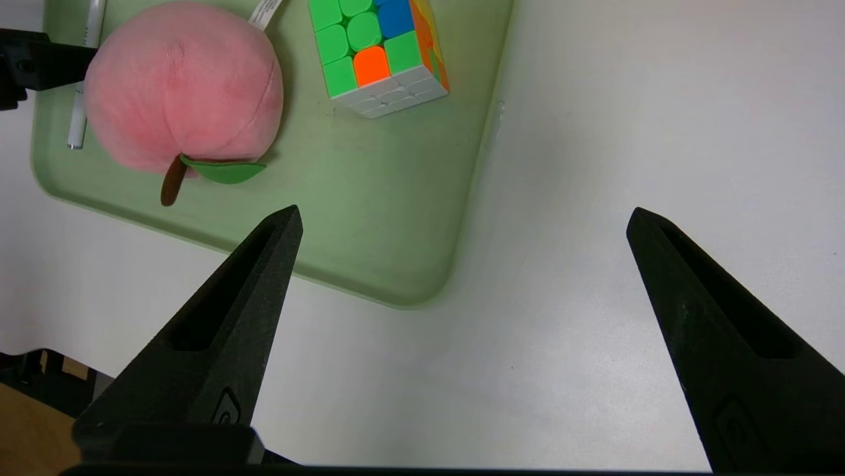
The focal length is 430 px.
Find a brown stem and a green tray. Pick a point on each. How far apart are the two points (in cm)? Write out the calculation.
Brown stem: pixel (171, 184), depth ≈ 26.3 cm
Green tray: pixel (377, 176), depth ≈ 28.3 cm
Difference in the image plane ≈ 12.5 cm
Depth difference = 28.3 - 26.3 = 2.0 cm
Distance = √(difference in the image plane² + depth difference²) = √(12.5² + 2.0²) = 12.7 cm
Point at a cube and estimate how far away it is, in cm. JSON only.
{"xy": [379, 53], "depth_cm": 21.8}
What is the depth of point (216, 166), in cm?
25.8
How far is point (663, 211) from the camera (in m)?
0.238
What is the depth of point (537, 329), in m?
0.261
